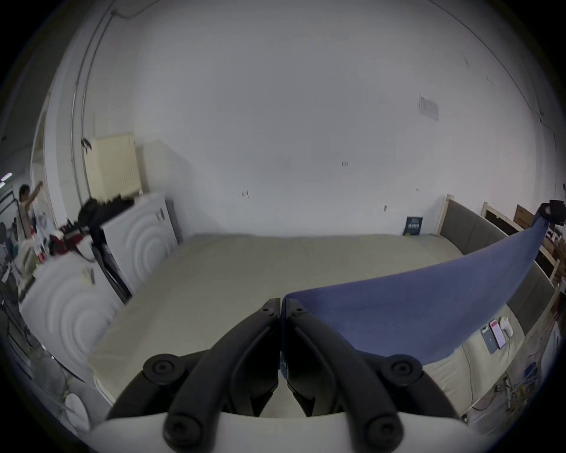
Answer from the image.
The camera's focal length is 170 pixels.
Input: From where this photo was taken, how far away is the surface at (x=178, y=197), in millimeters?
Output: roughly 1120 mm
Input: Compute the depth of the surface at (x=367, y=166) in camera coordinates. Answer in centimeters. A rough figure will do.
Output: roughly 94 cm
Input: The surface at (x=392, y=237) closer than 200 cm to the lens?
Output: yes
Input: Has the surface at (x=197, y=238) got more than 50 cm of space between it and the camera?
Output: yes
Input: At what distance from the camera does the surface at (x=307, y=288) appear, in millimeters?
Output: roughly 676 mm
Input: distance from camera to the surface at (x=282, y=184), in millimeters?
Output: roughly 1037 mm
